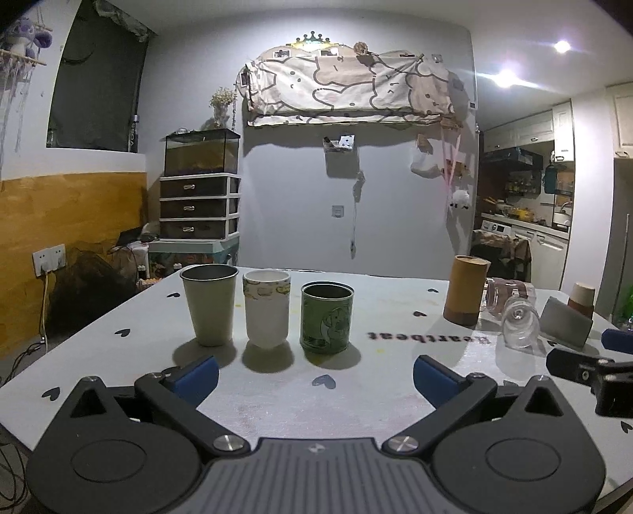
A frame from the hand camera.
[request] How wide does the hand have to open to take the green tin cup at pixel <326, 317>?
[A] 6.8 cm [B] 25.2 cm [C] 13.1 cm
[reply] A
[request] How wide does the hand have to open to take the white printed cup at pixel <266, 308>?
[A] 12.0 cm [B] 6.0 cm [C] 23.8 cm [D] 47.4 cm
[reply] B
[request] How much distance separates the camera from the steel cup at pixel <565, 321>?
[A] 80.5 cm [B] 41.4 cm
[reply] B
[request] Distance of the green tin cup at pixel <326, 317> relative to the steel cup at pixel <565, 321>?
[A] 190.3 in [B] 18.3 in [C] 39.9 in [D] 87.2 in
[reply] B
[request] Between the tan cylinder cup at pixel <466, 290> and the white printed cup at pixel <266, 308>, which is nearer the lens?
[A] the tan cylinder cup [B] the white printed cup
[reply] B
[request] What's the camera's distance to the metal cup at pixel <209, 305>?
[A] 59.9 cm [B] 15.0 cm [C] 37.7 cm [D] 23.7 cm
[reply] C
